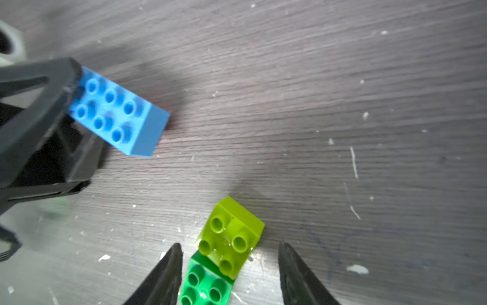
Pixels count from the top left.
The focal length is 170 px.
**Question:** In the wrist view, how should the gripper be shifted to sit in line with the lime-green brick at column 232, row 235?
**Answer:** Left: 0.1 in, up: 0.2 in

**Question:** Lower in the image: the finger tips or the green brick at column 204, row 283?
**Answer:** The green brick at column 204, row 283

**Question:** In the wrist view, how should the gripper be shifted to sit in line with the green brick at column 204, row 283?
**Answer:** Left: 0.8 in, down: 1.0 in

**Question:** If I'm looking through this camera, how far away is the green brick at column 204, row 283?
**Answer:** Approx. 4.1 in

